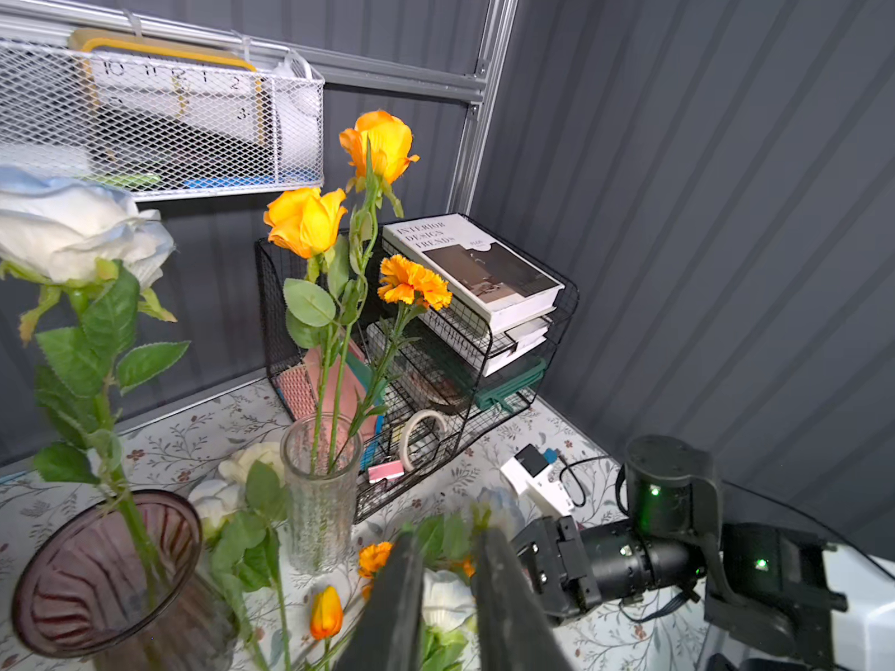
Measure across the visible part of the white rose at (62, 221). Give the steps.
Actual size ~ 5.3 cm
Edge pixels: (51, 280), (71, 179)
Size in pixels = sqrt((71 - 51)**2 + (280 - 179)**2) = 103 px
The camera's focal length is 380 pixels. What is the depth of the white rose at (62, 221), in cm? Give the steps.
Distance = focal length * actual size / size in pixels = 380 * 5.3 / 103 = 19.6 cm
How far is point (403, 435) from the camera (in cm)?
54.6
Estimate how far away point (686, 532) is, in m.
0.307
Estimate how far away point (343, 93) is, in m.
0.522
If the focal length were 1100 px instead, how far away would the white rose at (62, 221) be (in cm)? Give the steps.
Distance = focal length * actual size / size in pixels = 1100 * 5.3 / 103 = 56.6 cm
